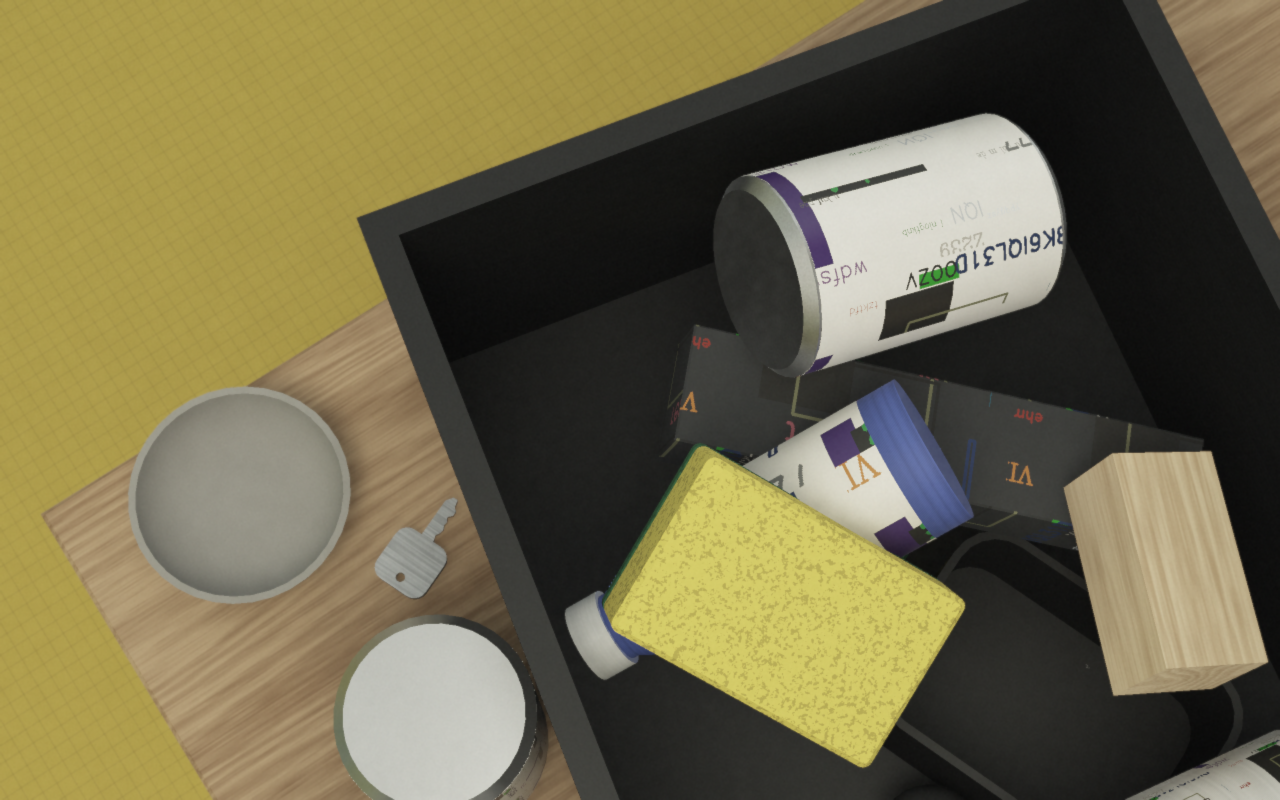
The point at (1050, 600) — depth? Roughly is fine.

81 cm.

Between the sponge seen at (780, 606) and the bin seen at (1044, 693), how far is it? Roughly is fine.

21 cm.

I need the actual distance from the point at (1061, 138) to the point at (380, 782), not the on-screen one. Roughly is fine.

39 cm.

